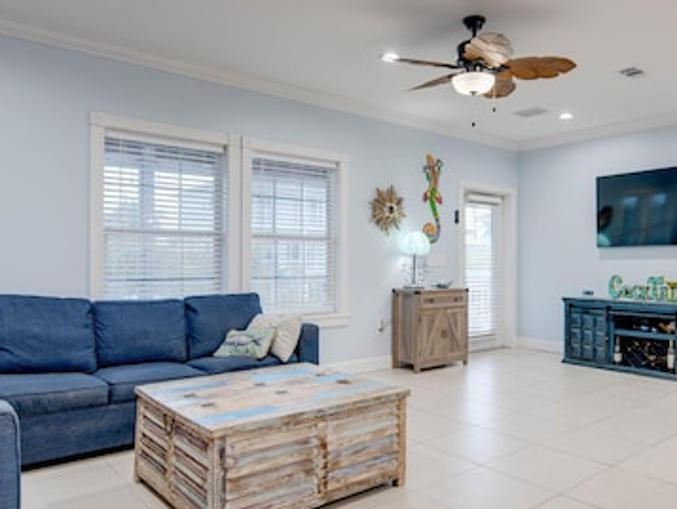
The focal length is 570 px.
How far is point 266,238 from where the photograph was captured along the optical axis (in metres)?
5.40

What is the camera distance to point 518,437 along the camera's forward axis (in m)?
3.66

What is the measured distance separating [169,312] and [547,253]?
15.5 ft

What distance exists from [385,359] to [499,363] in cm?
135

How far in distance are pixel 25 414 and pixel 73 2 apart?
8.27ft

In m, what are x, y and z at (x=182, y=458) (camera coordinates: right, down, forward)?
(-0.69, 0.93, 2.73)

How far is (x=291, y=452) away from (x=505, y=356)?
4.76 metres

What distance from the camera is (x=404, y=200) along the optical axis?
6.26 metres

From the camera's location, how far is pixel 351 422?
111 inches

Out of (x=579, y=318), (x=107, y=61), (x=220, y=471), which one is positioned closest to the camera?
(x=220, y=471)

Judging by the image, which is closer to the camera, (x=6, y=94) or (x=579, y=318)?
(x=6, y=94)

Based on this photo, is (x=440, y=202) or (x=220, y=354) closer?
(x=220, y=354)

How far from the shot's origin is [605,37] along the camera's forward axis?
151 inches

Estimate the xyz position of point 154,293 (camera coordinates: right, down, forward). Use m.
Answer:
(-1.43, 0.32, 4.85)

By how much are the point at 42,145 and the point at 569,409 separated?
4390 millimetres

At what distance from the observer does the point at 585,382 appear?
5.21 m

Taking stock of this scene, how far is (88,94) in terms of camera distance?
458 centimetres

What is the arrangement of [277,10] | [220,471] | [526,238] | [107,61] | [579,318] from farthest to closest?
[526,238]
[579,318]
[107,61]
[277,10]
[220,471]

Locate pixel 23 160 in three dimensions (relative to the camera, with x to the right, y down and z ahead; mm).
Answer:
(-2139, -650, 4354)

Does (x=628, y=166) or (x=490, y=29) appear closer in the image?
(x=490, y=29)

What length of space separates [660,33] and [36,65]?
4.40m

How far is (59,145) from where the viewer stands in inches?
176

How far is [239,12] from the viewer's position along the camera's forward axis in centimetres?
389
